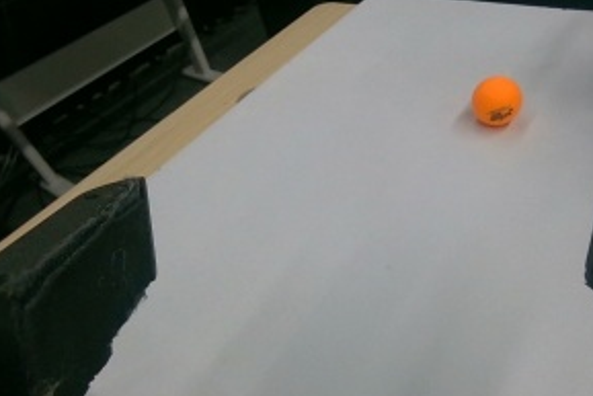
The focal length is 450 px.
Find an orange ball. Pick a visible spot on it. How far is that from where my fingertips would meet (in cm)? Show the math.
Where the fingertips would meet: pixel (370, 189), depth: about 11.2 cm
Orange ball: pixel (497, 97), depth: about 35.0 cm
Forward = object depth - fingertip depth = 35.0 - 11.2 = 23.8 cm
Right of the fingertips: about 12.3 cm
Down from the fingertips: about -5.9 cm
Total distance = sqrt(forward^2 + right^2 + down^2) = sqrt(23.8^2 + 12.3^2 + (-5.9)^2) = 27.4 cm
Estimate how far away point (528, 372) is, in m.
0.229
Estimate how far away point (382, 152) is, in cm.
37.5
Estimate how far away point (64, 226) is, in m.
0.065
